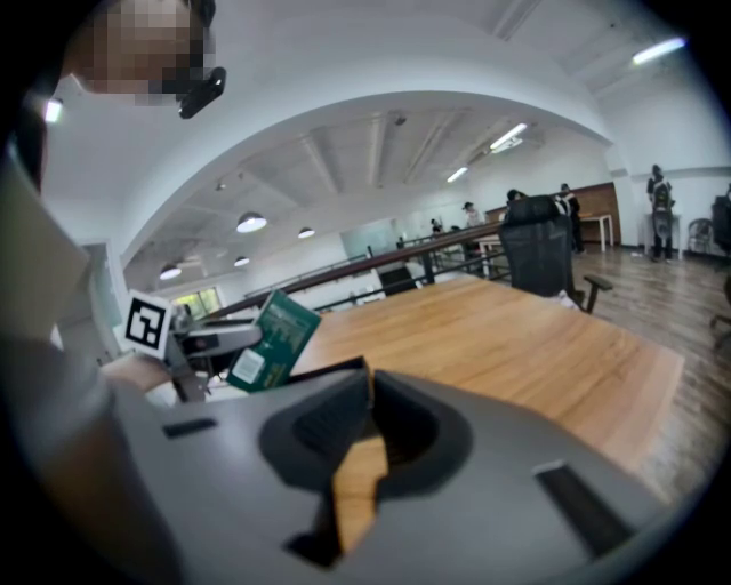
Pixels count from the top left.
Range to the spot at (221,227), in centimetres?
452 centimetres.
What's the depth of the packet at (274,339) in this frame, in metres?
0.22 metres.
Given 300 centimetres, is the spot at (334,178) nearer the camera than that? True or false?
False.
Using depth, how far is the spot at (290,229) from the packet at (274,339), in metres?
6.56 metres.
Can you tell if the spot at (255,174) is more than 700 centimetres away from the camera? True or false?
False.
